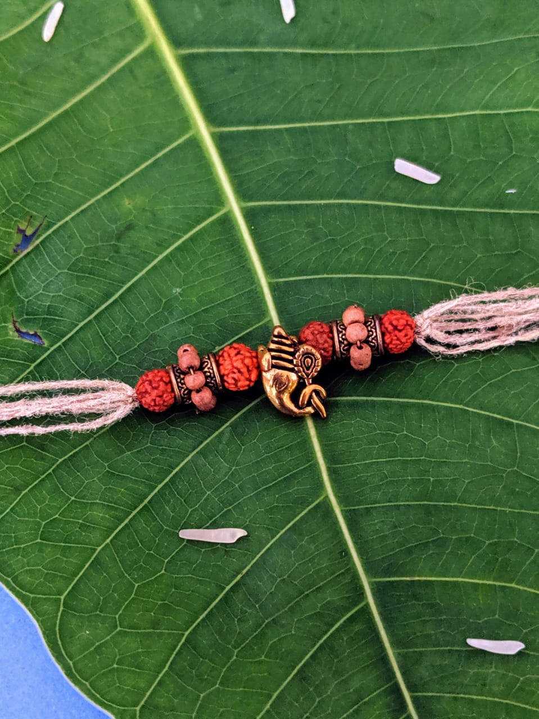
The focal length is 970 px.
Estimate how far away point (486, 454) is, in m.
0.156
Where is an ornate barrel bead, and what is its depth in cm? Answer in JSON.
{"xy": [195, 381], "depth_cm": 15.5}
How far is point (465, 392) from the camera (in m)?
0.158
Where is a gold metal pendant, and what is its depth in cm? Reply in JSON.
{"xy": [290, 374], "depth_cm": 15.3}
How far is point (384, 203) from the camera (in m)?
0.161
